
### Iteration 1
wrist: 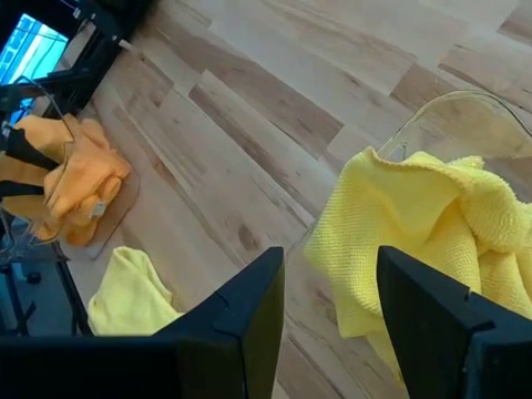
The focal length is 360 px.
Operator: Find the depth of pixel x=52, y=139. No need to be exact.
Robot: ~495 millimeters
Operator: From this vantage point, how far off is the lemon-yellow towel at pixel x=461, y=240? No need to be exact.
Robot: ~175 millimeters
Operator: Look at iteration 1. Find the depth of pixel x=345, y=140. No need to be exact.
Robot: ~343 millimeters

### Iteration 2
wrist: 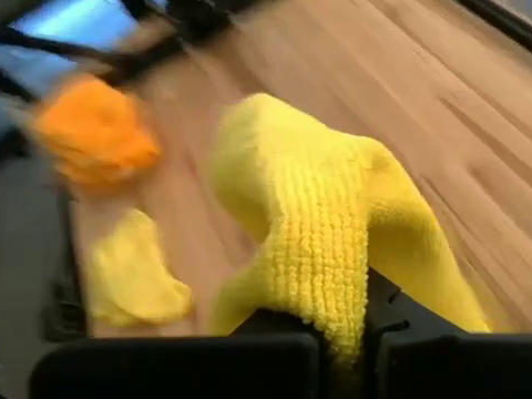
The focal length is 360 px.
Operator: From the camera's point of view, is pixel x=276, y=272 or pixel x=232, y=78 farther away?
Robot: pixel x=232, y=78
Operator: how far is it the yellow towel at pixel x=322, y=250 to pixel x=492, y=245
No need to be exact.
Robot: ~396 millimeters
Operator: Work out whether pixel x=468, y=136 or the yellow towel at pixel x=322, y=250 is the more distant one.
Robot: pixel x=468, y=136

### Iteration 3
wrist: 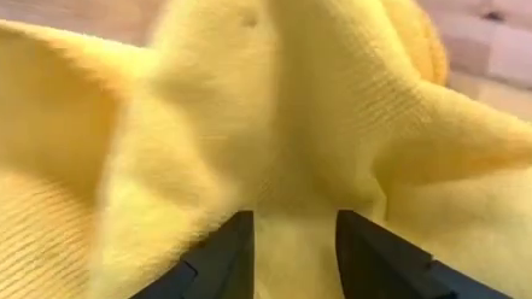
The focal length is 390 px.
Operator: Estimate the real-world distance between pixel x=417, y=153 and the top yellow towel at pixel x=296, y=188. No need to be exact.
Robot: ~37 millimeters
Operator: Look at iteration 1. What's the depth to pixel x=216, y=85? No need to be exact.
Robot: ~471 millimeters
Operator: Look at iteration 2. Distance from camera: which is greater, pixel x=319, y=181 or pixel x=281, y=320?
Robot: pixel x=319, y=181
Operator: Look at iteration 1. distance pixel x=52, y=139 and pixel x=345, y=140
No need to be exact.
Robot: ~387 millimeters
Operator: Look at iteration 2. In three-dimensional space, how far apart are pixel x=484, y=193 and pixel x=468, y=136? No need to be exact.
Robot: ~86 millimeters
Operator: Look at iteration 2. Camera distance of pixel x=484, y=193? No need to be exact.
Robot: ~410 millimeters
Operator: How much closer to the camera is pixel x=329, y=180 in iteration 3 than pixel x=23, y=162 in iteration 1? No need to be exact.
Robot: 350 millimeters
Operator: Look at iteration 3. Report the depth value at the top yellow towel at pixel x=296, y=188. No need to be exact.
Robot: ~117 millimeters
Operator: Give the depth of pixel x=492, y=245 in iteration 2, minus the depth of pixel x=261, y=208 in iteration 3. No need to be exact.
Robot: 266 millimeters
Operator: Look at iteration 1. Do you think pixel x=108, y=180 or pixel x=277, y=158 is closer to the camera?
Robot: pixel x=277, y=158
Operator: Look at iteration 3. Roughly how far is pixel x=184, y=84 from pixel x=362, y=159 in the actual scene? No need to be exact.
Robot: ~54 millimeters
